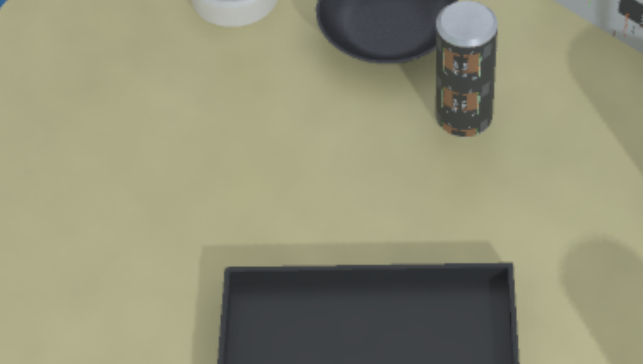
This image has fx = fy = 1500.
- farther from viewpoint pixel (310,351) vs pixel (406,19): pixel (406,19)
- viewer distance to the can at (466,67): 4 ft
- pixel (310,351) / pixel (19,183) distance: 1 ft
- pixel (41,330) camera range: 4 ft
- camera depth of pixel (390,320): 4 ft
